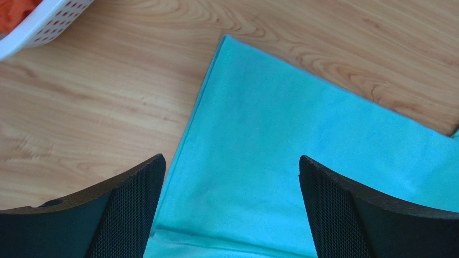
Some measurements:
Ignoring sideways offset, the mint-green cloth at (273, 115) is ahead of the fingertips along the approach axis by 12.5 centimeters.
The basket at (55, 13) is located 16.8 centimeters from the end effector's fingertips.
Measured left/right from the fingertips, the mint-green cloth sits 5.2 centimeters right.
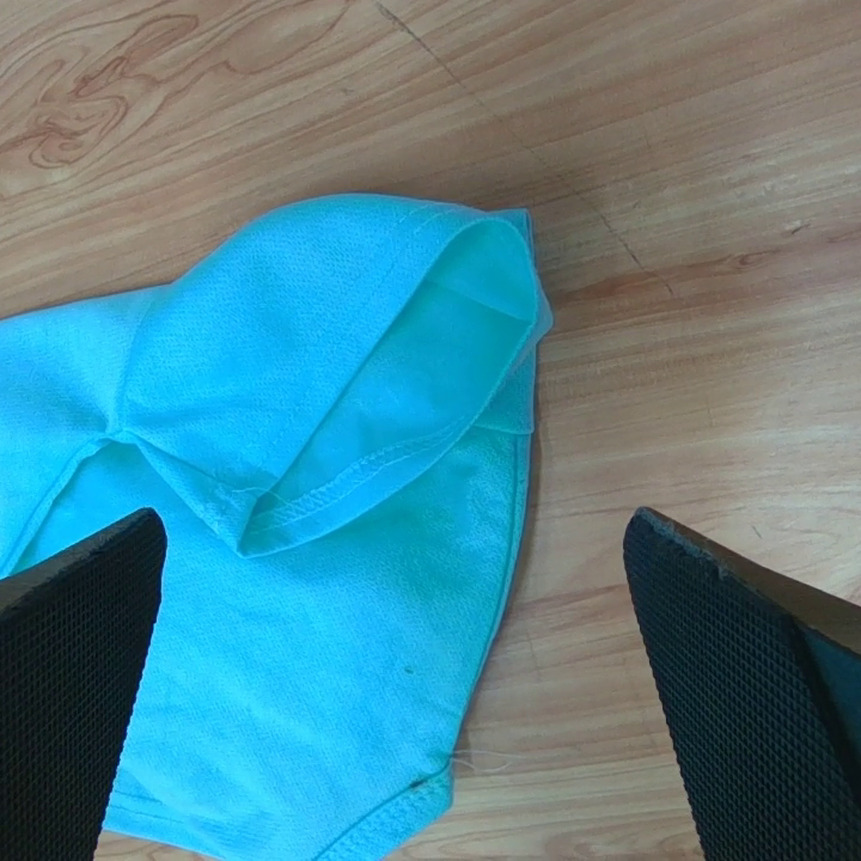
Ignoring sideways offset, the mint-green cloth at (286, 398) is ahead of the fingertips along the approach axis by 6.8 centimeters.
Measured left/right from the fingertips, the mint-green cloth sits 3.3 centimeters left.
